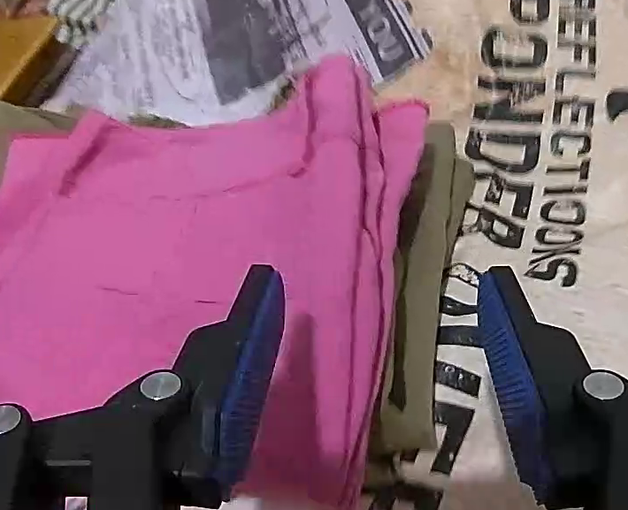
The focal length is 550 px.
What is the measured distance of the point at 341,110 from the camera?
18.1 cm

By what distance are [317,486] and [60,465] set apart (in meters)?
0.072

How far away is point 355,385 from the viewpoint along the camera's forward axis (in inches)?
5.32

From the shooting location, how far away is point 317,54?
0.349 metres

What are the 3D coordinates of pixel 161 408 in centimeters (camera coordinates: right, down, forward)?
(-2.3, 2.4, 8.0)

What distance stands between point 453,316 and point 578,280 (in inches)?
2.11

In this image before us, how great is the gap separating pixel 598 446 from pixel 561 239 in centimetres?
16.0

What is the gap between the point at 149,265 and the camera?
0.202 meters

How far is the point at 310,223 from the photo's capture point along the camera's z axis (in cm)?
16.7

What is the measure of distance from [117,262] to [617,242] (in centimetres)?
20.7

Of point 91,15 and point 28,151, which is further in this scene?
point 91,15

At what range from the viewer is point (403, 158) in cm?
17.6

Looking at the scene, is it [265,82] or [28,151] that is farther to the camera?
[265,82]

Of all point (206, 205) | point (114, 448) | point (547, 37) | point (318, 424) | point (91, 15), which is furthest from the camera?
point (91, 15)

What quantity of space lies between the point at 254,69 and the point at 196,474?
1.093ft

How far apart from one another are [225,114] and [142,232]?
0.523 feet

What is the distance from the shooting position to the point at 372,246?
15.3cm

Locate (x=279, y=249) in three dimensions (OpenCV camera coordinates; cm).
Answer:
(-1.1, -0.2, 17.1)

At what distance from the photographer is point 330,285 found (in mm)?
149

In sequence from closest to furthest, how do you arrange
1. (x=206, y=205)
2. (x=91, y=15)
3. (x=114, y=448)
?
(x=114, y=448) < (x=206, y=205) < (x=91, y=15)

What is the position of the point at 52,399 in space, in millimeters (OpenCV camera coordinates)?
(-105, 62, 197)

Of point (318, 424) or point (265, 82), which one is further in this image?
point (265, 82)

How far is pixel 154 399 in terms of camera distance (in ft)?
0.269
